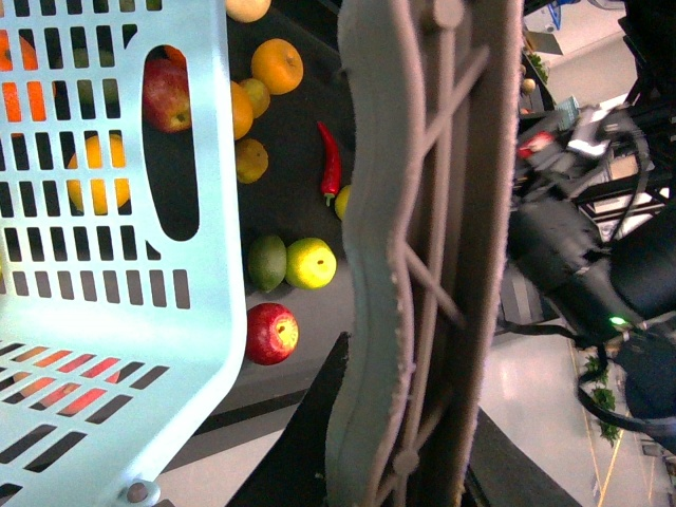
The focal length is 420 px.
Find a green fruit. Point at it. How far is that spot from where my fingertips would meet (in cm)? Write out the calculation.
Where the fingertips would meet: pixel (374, 347), depth ≈ 10.2 cm
Green fruit: pixel (266, 263), depth ≈ 53.8 cm
Ahead = object depth - fingertip depth = 53.8 - 10.2 = 43.6 cm
Right of the fingertips ≈ -9.9 cm
Down from the fingertips ≈ -1.5 cm
Straight-line distance = √(ahead² + right² + down²) = √(43.6² + (-9.9)² + (-1.5)²) = 44.7 cm
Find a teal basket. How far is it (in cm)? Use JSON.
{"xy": [123, 317], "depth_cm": 24.7}
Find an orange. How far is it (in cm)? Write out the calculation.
Position in the image: (276, 62)
Edges: (259, 47), (297, 85)
Size in pixels = √((297 - 259)² + (85 - 47)²) = 54 px
Actual size ≈ 7.5 cm
Distance = focal length × actual size / size in pixels = 420 × 7.5 / 54 = 58.3 cm
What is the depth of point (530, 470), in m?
0.063
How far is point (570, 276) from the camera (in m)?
0.267
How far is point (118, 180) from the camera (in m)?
0.238
